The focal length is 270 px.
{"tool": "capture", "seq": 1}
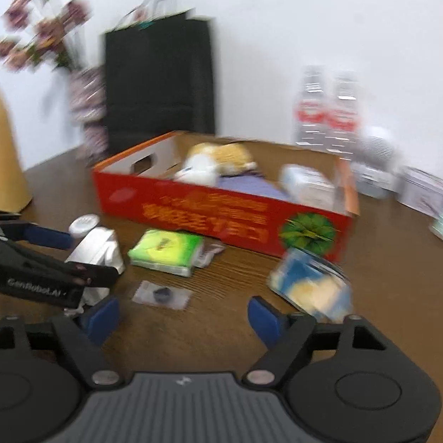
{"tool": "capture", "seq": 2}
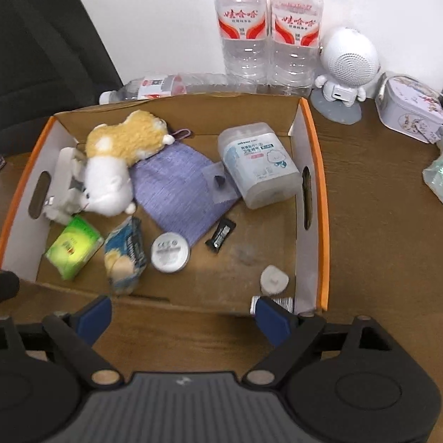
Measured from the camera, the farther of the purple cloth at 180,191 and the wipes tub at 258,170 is the purple cloth.
